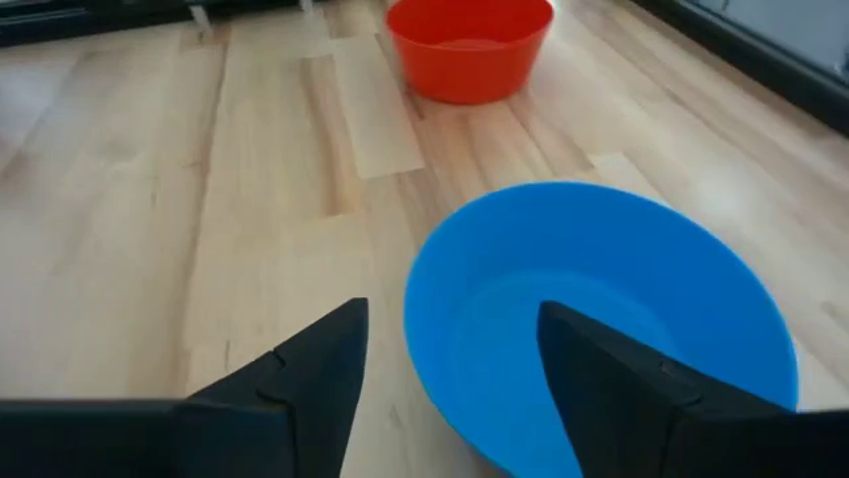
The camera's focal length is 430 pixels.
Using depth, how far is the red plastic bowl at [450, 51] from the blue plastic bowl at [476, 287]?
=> 16.3 cm.
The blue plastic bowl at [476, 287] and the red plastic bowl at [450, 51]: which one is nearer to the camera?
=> The blue plastic bowl.
